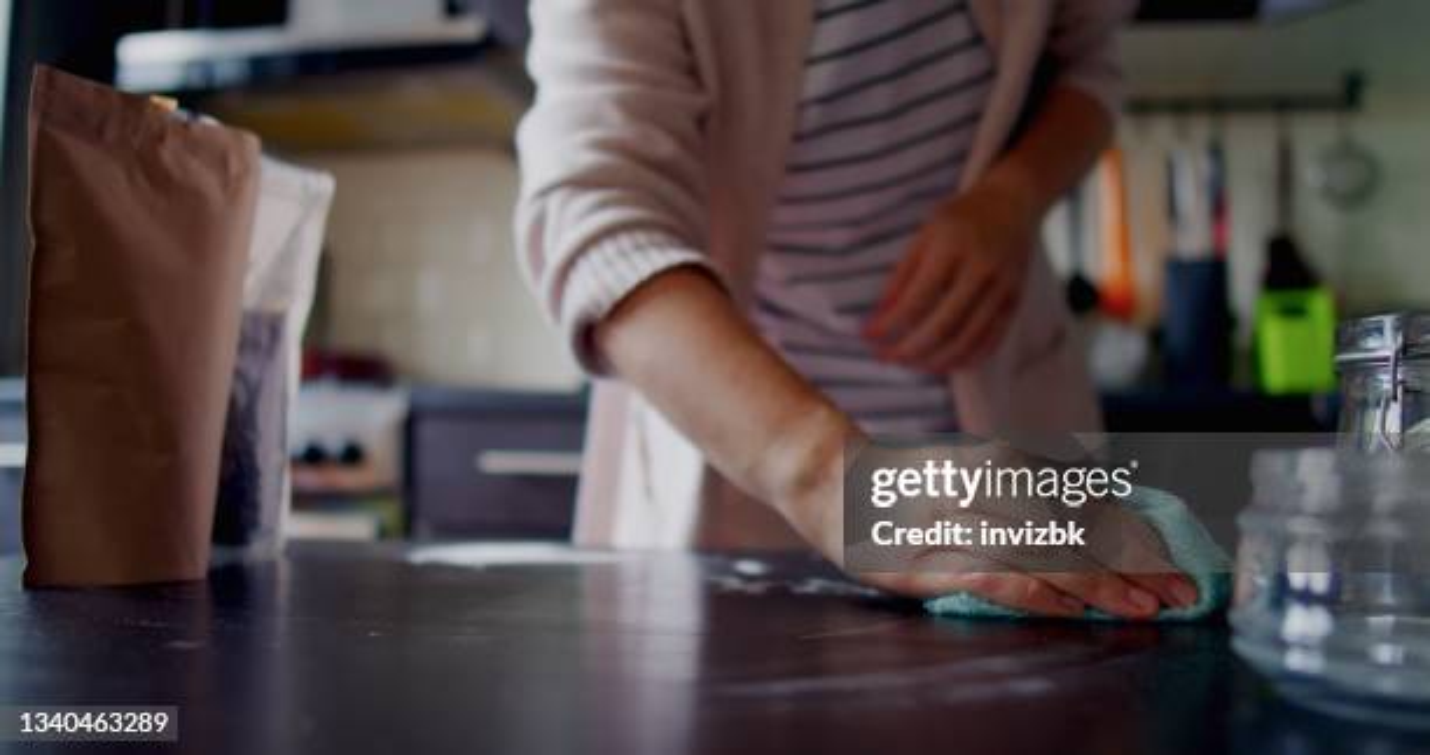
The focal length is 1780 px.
[INFO] 3D dist the brown paper bag at 127,330 to the blue cleaning cloth at 1178,550: 566 millimeters
[INFO] the brown paper bag at 127,330 z distance from camera: 967 millimeters
[INFO] distance from camera to pixel 896,82: 1337 millimeters
[INFO] the blue cleaning cloth distance from viewpoint: 885 millimeters
